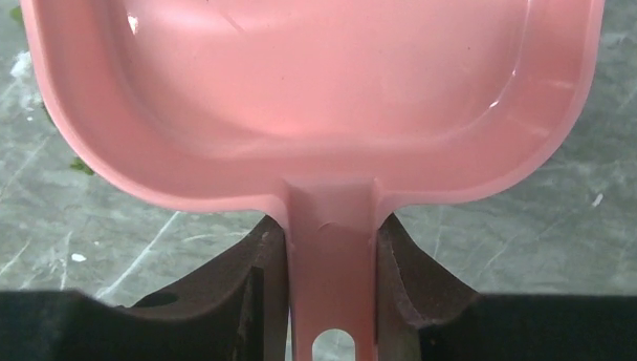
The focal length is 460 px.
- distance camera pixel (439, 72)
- About 0.134 m
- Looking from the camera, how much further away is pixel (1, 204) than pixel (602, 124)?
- About 0.047 m
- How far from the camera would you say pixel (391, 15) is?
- About 0.128 m
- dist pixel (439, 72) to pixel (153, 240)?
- About 0.195 m
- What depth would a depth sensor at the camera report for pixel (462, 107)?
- About 0.138 m
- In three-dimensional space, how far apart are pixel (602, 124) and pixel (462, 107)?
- About 0.128 m
